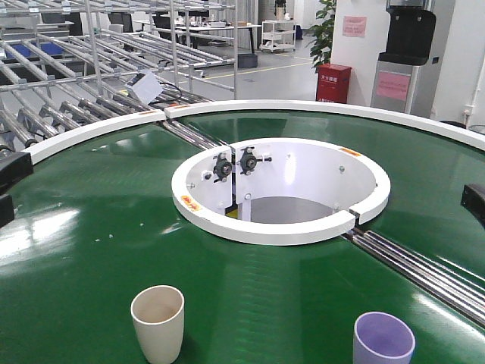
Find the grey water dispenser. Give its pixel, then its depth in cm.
(407, 78), 328.4 cm
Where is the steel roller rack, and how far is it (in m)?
(91, 61), 2.380 m
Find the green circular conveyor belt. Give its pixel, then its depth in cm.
(86, 229), 93.6 cm
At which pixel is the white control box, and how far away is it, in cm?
(145, 89), 207.8 cm
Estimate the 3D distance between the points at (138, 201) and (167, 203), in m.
0.09
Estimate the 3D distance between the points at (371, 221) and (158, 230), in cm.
53.9
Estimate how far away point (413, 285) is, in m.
0.75
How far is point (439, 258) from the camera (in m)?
0.82
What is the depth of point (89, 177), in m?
1.19
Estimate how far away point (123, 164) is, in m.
1.27
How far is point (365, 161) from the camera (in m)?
1.21
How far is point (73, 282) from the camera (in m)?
0.76
